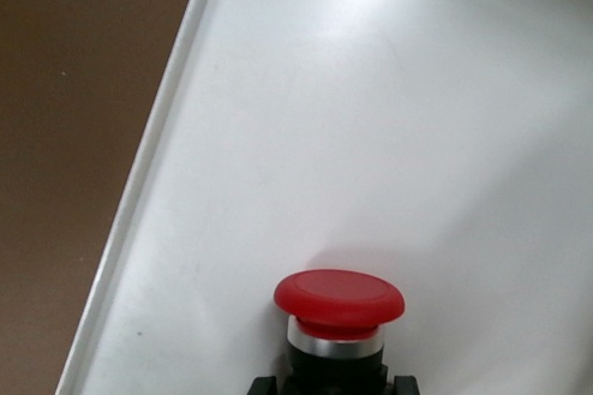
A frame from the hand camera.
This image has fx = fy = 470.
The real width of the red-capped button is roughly 3.8 centimeters.
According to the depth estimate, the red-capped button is 13.3 centimeters from the camera.
